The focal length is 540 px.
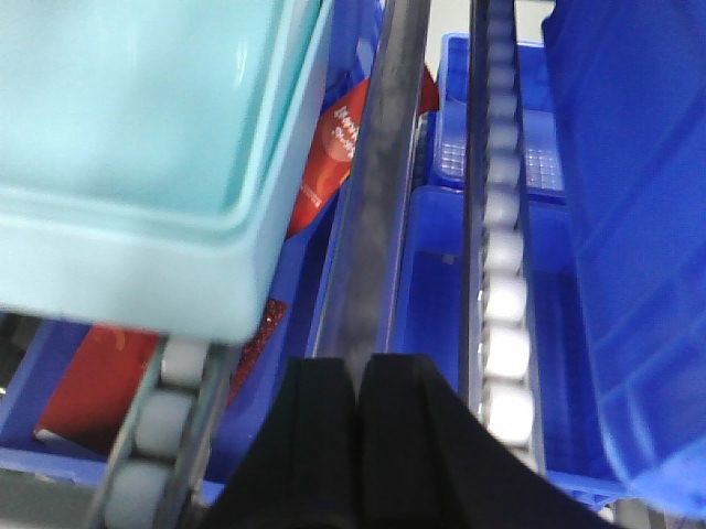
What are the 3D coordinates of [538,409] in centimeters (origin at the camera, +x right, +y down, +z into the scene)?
(9.6, 8.4, 28.4)

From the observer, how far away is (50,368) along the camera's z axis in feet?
2.290

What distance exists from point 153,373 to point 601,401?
23.0 centimetres

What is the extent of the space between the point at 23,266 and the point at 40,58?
140 mm

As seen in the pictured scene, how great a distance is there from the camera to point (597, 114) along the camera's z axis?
0.369 m

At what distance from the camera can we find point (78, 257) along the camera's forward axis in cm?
23.4

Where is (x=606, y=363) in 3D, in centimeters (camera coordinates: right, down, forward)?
(13.3, 6.1, 28.9)

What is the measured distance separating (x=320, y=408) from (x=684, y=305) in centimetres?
20.1

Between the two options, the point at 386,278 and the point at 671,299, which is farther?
the point at 386,278

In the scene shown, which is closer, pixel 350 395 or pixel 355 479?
pixel 355 479

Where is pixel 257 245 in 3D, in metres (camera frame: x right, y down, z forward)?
(-0.040, -0.001, 0.227)

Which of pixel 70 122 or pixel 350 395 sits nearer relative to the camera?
pixel 350 395

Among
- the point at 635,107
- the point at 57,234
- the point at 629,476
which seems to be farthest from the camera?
the point at 635,107

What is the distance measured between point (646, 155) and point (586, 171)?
0.273 feet

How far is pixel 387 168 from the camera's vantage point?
1.121 feet

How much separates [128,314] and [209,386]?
55mm

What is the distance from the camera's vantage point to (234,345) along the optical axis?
296 millimetres

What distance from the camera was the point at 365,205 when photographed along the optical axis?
32.4 cm

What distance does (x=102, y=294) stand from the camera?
26.2 cm

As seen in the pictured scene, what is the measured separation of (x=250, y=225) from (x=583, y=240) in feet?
0.764

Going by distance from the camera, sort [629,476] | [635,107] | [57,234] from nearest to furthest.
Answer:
[57,234] < [629,476] < [635,107]

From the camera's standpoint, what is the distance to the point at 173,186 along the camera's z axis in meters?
0.305

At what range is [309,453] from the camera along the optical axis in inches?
3.17
